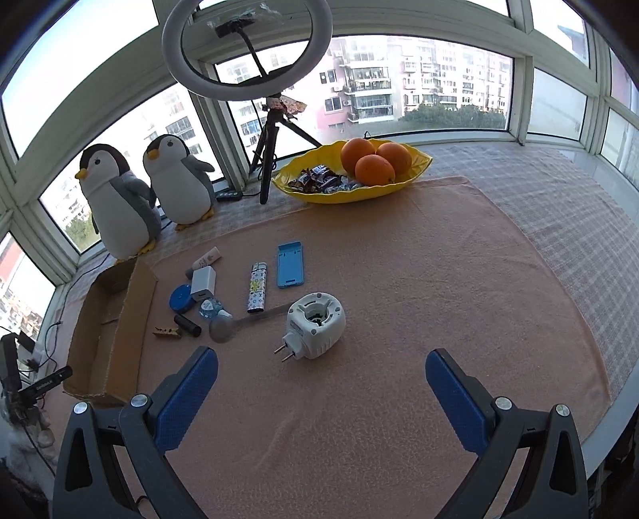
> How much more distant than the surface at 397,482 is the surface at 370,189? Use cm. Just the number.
19.4
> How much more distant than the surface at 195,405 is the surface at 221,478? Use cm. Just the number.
10.5
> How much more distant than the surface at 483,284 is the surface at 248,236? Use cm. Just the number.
14.4
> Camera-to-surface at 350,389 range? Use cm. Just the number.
23.8
